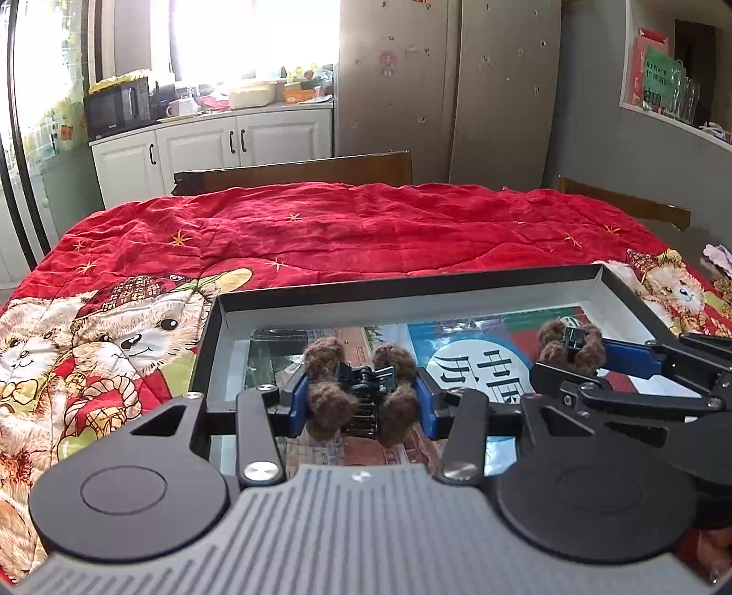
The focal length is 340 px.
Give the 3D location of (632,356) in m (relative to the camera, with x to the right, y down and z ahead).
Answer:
(0.156, 0.038, 0.148)

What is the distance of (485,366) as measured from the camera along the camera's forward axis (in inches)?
8.07

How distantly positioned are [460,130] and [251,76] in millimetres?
1271

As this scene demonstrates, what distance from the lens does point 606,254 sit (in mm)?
341

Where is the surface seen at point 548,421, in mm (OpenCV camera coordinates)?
(54, 38, 82)

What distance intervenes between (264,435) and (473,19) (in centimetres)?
141.1

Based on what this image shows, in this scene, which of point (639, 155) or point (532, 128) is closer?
point (639, 155)

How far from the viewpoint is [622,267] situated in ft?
1.032

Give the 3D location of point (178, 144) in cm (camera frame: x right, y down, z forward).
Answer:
(-91.4, -72.4, 140.5)

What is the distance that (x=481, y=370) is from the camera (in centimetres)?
20.2

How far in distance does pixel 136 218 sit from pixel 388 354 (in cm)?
42.9

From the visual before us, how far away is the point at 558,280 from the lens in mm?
251

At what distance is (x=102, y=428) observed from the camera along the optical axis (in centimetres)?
15.3

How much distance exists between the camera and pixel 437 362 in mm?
207

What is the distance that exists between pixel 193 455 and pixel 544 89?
1.562 metres

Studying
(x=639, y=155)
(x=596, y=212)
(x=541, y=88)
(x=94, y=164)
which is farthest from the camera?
(x=94, y=164)

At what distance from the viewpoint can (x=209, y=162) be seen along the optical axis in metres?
1.482

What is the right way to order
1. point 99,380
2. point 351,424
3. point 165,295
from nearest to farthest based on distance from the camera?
1. point 351,424
2. point 99,380
3. point 165,295

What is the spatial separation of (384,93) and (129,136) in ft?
4.295

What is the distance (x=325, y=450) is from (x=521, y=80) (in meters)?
1.450

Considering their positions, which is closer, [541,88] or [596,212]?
[596,212]

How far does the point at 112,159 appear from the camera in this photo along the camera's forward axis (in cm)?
137.4

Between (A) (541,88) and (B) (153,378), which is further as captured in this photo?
(A) (541,88)
